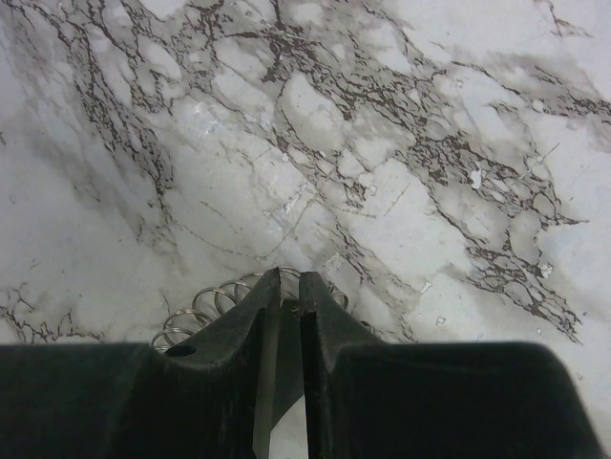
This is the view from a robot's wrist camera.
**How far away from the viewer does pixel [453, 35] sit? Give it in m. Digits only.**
0.179

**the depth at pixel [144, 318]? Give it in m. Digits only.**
0.173

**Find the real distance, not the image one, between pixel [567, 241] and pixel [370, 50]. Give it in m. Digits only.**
0.132

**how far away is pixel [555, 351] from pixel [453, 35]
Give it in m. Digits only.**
0.159

